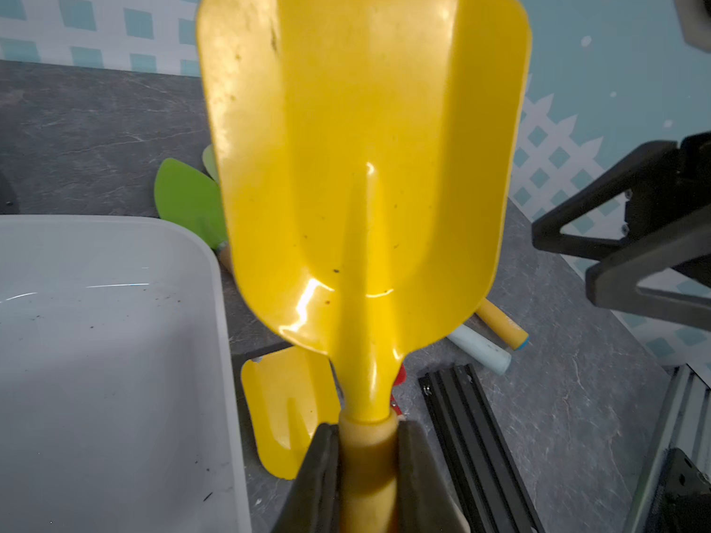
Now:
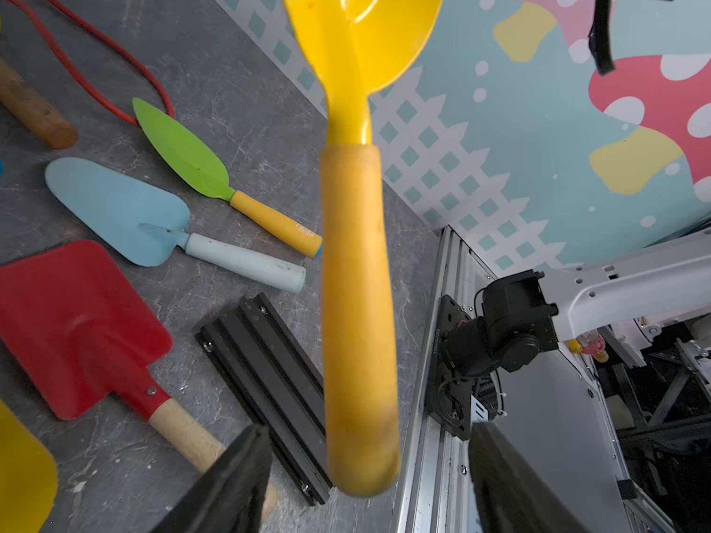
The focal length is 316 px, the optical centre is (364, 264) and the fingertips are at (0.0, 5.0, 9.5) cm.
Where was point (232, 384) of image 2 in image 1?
[439, 430]
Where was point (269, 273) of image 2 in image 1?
[480, 349]
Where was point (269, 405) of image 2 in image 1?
[467, 462]
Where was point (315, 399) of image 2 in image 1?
[503, 476]
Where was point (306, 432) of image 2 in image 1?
[494, 505]
